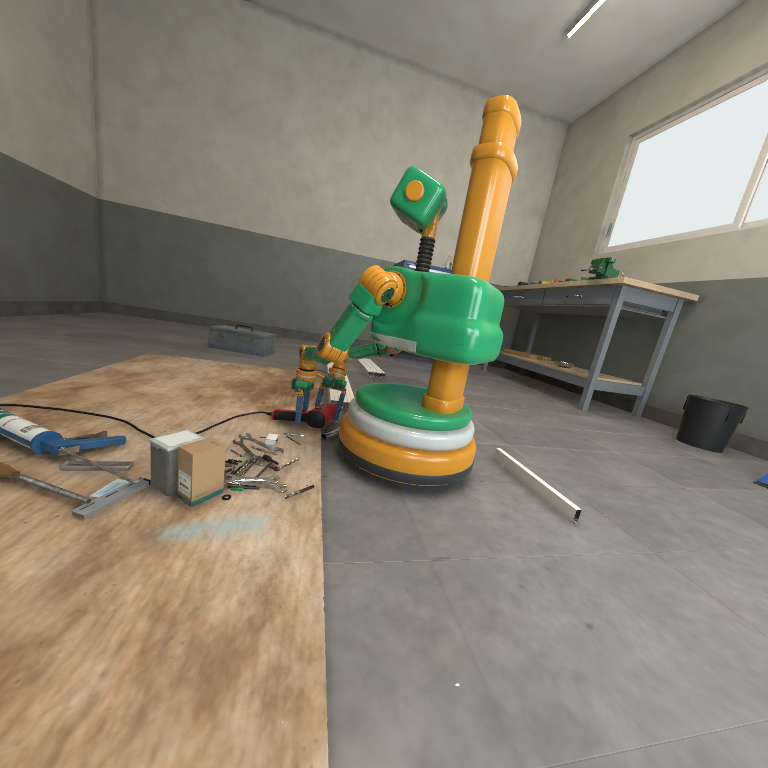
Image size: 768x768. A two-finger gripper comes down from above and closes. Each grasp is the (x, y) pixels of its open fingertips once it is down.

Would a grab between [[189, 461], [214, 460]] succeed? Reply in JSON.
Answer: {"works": false, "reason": "too_narrow"}

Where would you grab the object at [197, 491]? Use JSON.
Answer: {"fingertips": [[174, 461], [227, 459]]}

